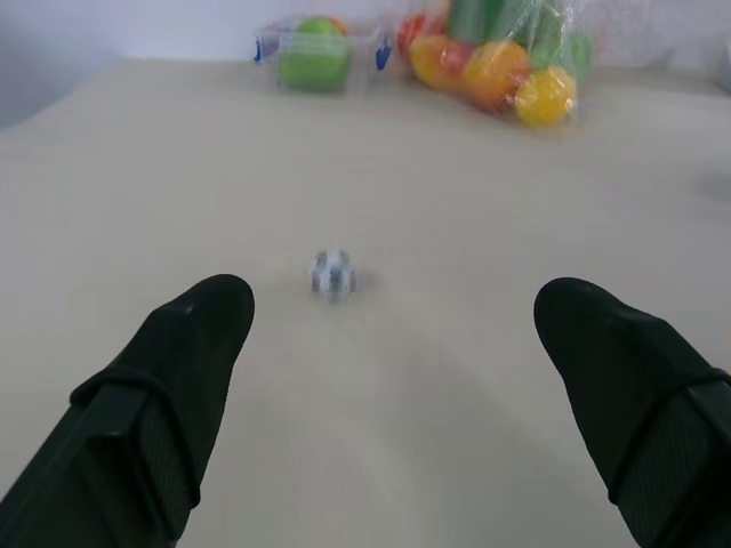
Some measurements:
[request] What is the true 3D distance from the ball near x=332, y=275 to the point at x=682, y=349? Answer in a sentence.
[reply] A string stretched from the ball near x=332, y=275 to the point at x=682, y=349 would measure 17.3 cm.
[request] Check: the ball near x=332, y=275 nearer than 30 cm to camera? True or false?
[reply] true
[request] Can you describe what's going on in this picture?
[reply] Two dark gripper fingers reach in from the lower corners over a pale, mostly bare surface. A small, blurry white and grey item sits near the middle. Toward the back are a clear container with something green in it and a clear plastic bag of colorful, fruit-like items.
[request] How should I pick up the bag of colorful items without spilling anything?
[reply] Gather the top of the bag closed and support it from below as you lift.
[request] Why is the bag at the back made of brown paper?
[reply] It isn't; it's clear plastic.
